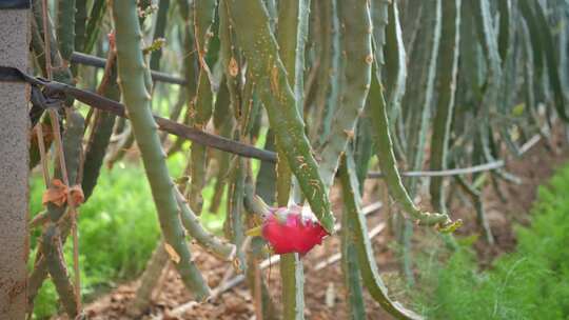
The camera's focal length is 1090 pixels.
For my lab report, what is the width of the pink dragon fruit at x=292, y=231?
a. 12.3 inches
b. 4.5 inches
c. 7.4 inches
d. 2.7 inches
d
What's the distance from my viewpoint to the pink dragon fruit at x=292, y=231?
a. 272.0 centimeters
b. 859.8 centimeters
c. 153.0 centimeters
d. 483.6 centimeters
c
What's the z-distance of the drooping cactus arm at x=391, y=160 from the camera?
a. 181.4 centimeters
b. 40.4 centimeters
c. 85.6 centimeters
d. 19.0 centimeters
a
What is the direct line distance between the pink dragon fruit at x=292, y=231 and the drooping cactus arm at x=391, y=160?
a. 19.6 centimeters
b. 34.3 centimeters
b
